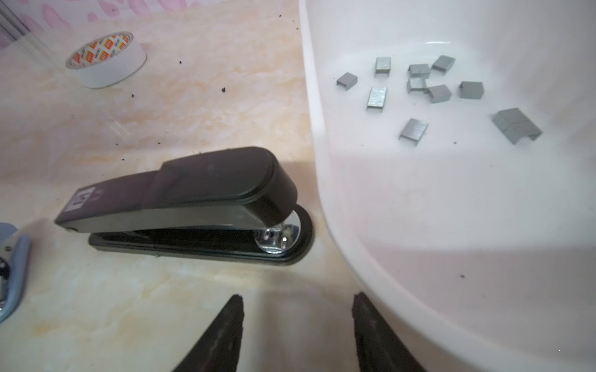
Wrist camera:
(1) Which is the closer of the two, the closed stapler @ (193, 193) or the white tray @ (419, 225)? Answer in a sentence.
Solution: Looking at the closed stapler @ (193, 193) and the white tray @ (419, 225), what sits nearer the lens is the closed stapler.
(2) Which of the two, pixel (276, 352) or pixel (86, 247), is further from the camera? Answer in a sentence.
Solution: Depth comparison of pixel (276, 352) and pixel (86, 247): the farther is pixel (86, 247).
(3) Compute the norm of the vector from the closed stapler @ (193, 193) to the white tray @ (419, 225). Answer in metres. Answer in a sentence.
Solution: Going straight from the closed stapler @ (193, 193) to the white tray @ (419, 225) covers 0.119 metres.
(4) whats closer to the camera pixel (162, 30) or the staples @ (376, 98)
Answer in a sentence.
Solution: In this photo, of pixel (162, 30) and the staples @ (376, 98), the one closer to the camera is the staples @ (376, 98).
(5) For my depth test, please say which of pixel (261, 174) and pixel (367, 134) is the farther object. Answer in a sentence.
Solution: Of pixel (261, 174) and pixel (367, 134), the one farther from the camera is pixel (367, 134).
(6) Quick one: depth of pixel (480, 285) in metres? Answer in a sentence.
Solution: In camera coordinates, pixel (480, 285) has a depth of 0.101 metres.
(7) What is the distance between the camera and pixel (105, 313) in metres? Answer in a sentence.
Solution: Pixel (105, 313) appears at a camera distance of 0.122 metres.
